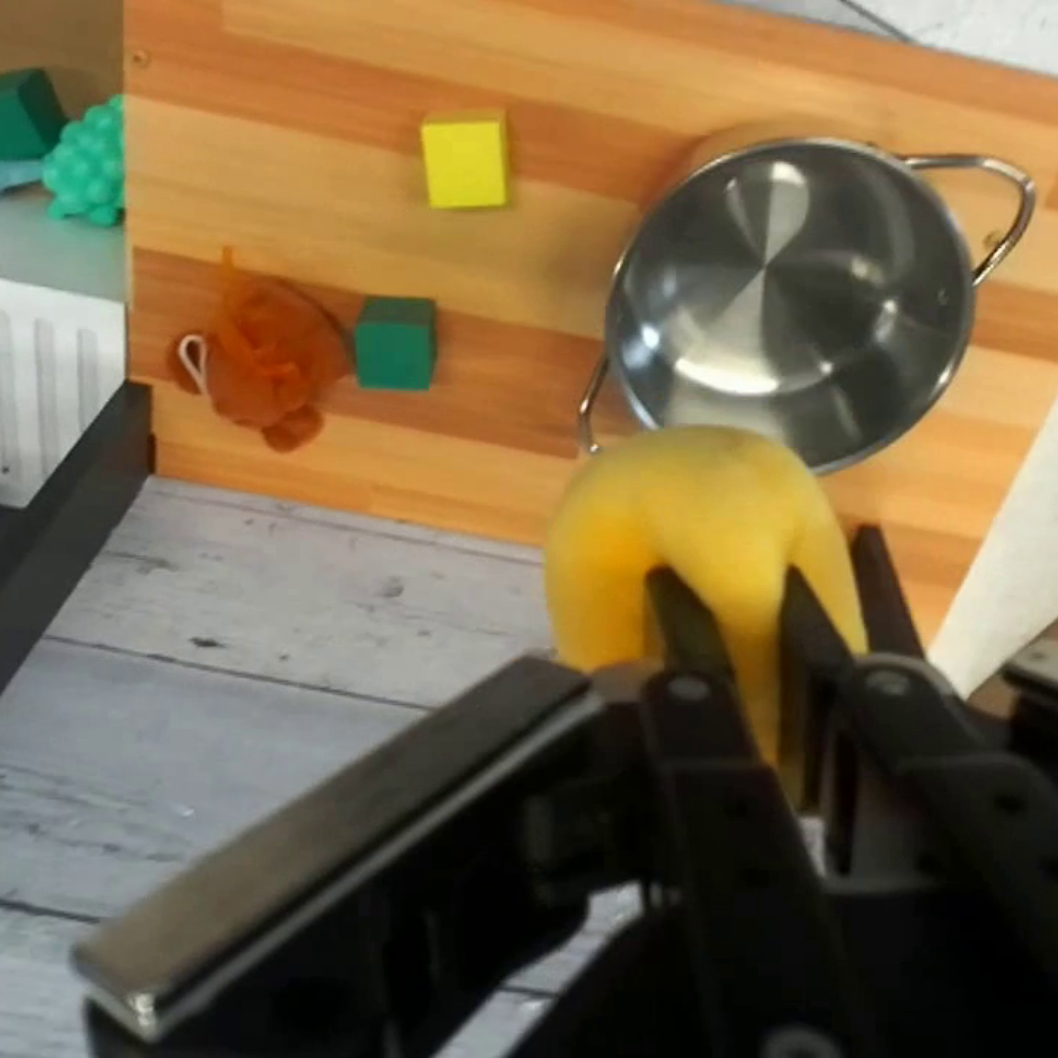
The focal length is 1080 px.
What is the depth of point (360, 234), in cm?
43.8
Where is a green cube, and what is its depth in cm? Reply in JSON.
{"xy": [12, 105], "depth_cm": 48.7}
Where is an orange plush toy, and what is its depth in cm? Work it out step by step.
Pixel: (266, 354)
Edges: (225, 417), (301, 293)
Span in pixels = sqrt((301 - 225)^2 + (417 - 293)^2) = 145 px
Physical span: about 6.1 cm
Depth = focal length * physical span / span in pixels = 1080 * 6.1 / 145 = 45.4 cm
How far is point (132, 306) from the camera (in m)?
0.460
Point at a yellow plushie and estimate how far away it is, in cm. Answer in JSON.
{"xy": [697, 501], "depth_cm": 16.7}
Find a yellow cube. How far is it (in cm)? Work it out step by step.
Pixel: (462, 137)
Edges: (462, 111), (468, 208)
Span in pixels = sqrt((468 - 462)^2 + (208 - 111)^2) = 97 px
Physical span: about 3.3 cm
Depth = focal length * physical span / span in pixels = 1080 * 3.3 / 97 = 36.7 cm
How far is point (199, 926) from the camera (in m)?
0.084
